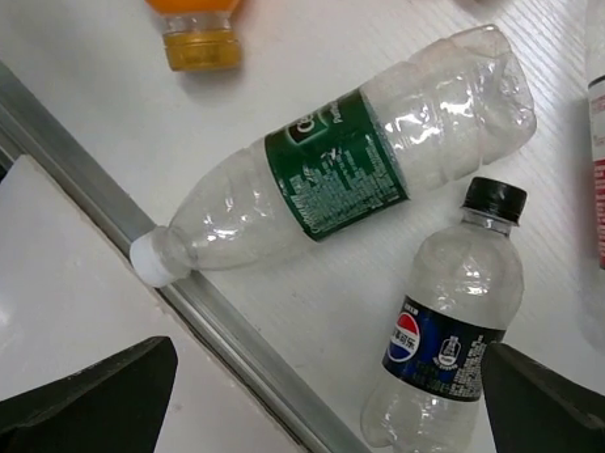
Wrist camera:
If you traced a finger across the picture starting from its left side, would it hit the black cap seen at (496, 199) after the white cap seen at (157, 258)? -> Yes
Suppose the image is mirrored so that its top and bottom trade places. Is the black cap seen at (496, 199) then on the right or left side? -> Right
If the next step is backing off from the white cap seen at (157, 258), which way, right or left in the camera image, should the gripper head? -> Right
